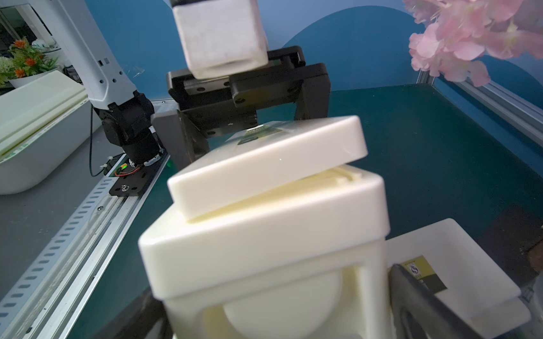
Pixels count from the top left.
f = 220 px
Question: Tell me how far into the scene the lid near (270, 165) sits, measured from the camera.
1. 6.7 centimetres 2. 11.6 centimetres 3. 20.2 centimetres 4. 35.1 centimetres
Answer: 1.

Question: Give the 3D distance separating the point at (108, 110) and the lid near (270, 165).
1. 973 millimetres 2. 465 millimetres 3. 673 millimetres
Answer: 2.

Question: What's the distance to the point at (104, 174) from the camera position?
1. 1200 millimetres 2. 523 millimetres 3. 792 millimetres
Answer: 2.

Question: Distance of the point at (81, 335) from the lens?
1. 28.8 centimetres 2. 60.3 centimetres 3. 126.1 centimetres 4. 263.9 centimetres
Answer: 1.

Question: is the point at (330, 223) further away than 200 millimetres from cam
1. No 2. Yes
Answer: 1.

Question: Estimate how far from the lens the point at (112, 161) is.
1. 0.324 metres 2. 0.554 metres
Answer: 2.

